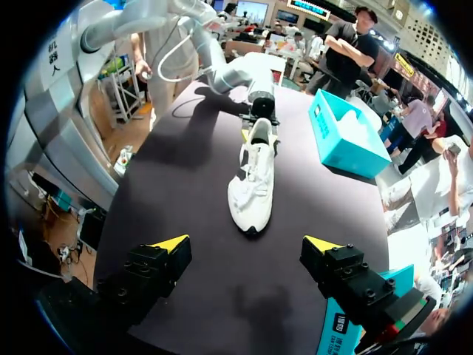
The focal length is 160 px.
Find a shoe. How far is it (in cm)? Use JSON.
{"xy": [250, 188], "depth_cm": 34.5}
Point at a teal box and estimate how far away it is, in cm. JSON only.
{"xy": [366, 160], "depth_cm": 45.7}
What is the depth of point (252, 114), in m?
0.467
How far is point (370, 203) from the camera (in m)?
0.470
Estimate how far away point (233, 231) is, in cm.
35.8
